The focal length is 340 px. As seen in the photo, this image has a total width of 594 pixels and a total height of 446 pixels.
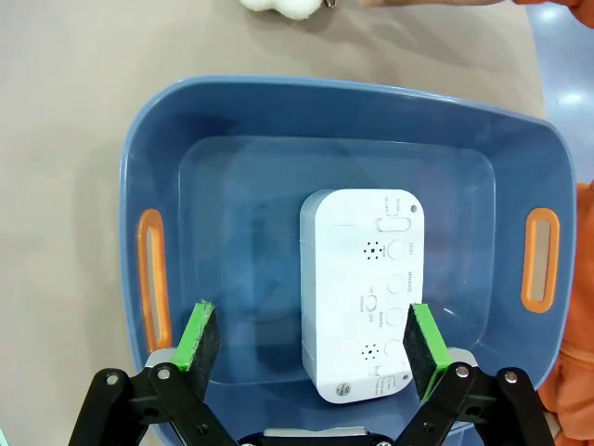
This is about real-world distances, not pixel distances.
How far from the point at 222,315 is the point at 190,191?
0.296ft

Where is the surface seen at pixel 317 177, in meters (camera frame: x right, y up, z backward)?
(0.014, 0.037, -0.240)

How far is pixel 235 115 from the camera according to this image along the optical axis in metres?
0.189

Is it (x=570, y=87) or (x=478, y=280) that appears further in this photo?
(x=570, y=87)

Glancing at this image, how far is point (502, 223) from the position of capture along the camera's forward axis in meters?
0.256

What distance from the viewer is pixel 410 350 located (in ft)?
0.419

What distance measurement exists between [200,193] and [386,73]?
0.177 metres

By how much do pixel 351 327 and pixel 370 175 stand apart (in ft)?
0.377

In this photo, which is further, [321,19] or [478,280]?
[478,280]

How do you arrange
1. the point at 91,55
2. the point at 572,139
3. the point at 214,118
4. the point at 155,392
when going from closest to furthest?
the point at 155,392
the point at 214,118
the point at 91,55
the point at 572,139

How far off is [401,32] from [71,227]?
317 mm

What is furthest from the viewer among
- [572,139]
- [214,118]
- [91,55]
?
[572,139]

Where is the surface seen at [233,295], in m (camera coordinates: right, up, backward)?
(-0.046, -0.048, -0.234)

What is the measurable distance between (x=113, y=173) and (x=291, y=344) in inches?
7.22

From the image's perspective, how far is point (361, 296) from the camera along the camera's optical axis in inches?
7.56

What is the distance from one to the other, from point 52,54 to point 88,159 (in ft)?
0.357

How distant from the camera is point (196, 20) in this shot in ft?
0.735

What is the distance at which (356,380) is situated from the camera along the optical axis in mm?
195

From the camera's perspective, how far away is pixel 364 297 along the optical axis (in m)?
0.192

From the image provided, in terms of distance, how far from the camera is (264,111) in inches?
7.21

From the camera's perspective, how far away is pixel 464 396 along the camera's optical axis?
0.082 m

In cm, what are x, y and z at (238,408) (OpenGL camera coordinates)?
(-4.0, -12.2, -20.5)

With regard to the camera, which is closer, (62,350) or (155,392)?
(155,392)
